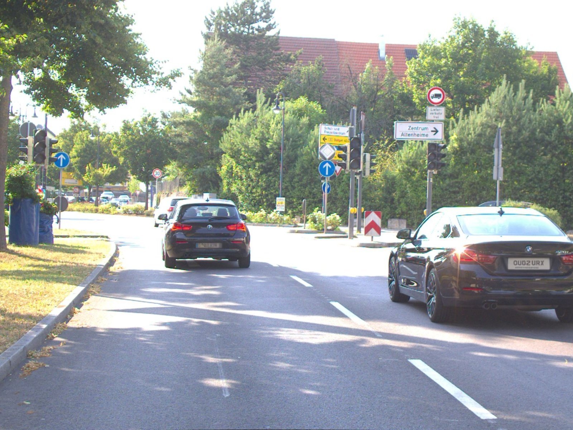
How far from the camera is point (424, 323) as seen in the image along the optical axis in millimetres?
14877

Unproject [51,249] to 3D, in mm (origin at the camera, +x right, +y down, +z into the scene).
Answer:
(-5610, 812, 29158)

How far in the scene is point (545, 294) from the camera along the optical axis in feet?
44.4

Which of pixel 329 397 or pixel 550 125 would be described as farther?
pixel 550 125

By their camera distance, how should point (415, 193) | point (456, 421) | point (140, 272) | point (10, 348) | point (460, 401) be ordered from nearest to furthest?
point (456, 421) < point (460, 401) < point (10, 348) < point (140, 272) < point (415, 193)

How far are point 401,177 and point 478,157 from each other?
445 centimetres

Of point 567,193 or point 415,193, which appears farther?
point 415,193

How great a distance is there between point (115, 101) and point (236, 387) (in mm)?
19838

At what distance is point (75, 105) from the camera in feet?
96.3

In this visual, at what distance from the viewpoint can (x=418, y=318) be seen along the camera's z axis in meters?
15.4

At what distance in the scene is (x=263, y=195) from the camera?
7072cm

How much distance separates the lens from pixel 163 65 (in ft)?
86.7

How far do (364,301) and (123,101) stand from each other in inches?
509

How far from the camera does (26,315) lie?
14174 millimetres

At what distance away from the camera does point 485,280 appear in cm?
1352

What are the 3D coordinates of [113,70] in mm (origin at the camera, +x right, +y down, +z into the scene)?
(-3823, -3173, 27080)

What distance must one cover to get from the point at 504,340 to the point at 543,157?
151 feet

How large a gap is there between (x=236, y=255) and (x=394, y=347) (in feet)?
40.2

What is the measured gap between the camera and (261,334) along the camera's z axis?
13501 millimetres

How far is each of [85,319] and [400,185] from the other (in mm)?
48295

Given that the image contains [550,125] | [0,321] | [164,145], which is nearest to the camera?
[0,321]

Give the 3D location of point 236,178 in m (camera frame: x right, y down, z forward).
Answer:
(-2.99, -2.18, 73.99)

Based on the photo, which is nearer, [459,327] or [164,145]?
[459,327]
